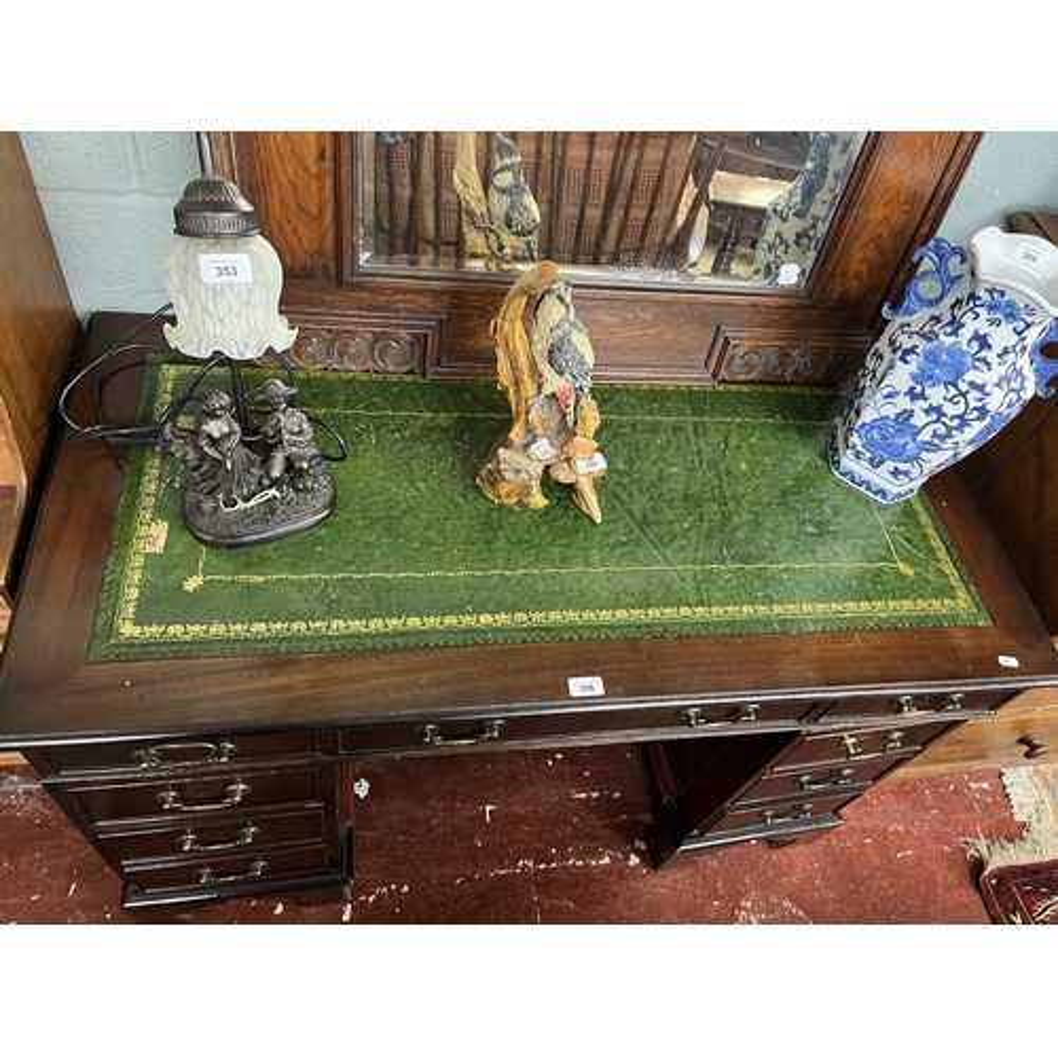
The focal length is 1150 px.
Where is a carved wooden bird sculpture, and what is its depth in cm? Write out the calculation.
Pixel: (561, 350)
Edges: (553, 284), (574, 428)
Size in the image = sqrt((574 - 553)**2 + (428 - 284)**2) = 146 px
Physical size ~ 15.0 cm
Distance from the camera = focal length * physical size / size in the image = 1150 * 15.0 / 146 = 118.2 cm
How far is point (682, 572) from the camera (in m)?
1.253
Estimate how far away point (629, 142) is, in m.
1.221
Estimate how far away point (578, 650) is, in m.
1.180
